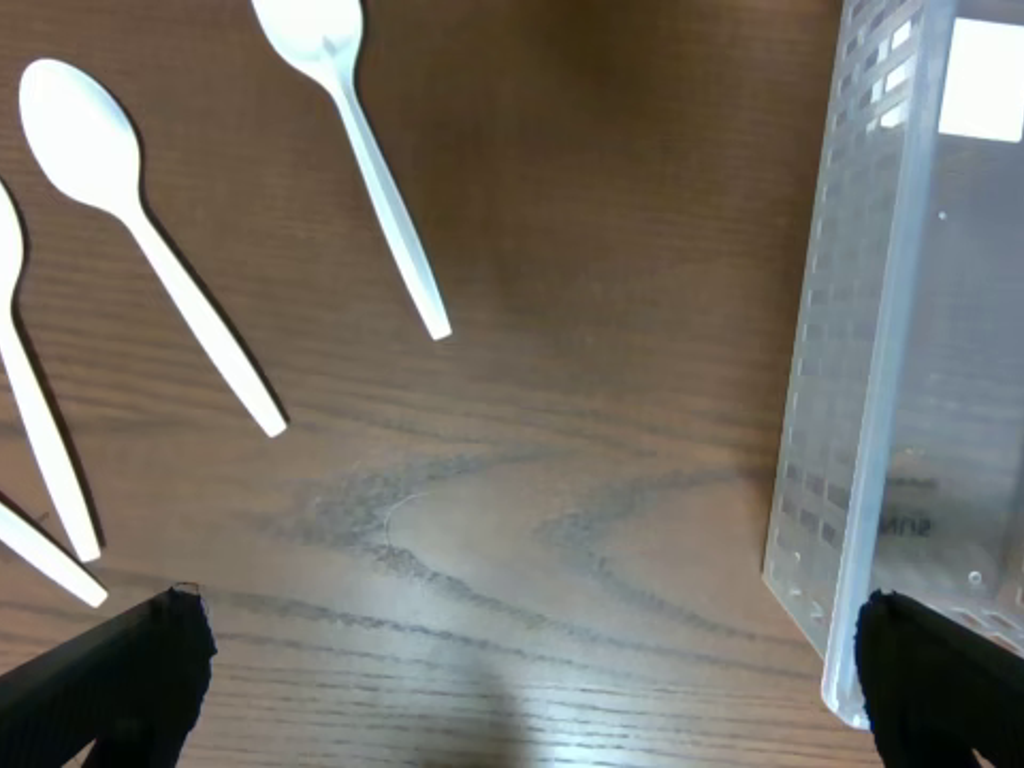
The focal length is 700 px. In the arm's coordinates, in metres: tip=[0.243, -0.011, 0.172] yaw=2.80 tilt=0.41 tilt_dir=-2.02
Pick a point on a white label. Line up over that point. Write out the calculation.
White label: pixel (993, 45)
Where the gripper would land: (500, 448)
Error right in the picture ≈ 0.193 m
Error up in the picture ≈ 0.162 m
Picture right, in the arm's axes = (cos(yaw), sin(yaw)) = (cos(2.80), sin(2.80)) = (-0.942, 0.335)
Picture up, in the arm's axes = (-sin(yaw), cos(yaw)) = (-0.335, -0.942)
Move = error right × picture right + error up × picture up = 0.193 × (-0.942, 0.335) + 0.162 × (-0.335, -0.942) = (-0.236, -0.088) m
New position = tip + move = (0.243, -0.011) + (-0.236, -0.088) = (0.007, -0.099) m
Distance to move = √((-0.236)² + (-0.088)²) = 0.252 m
Already lined up (within 0.02 m)? 0.252 ≥ 0.02, so no
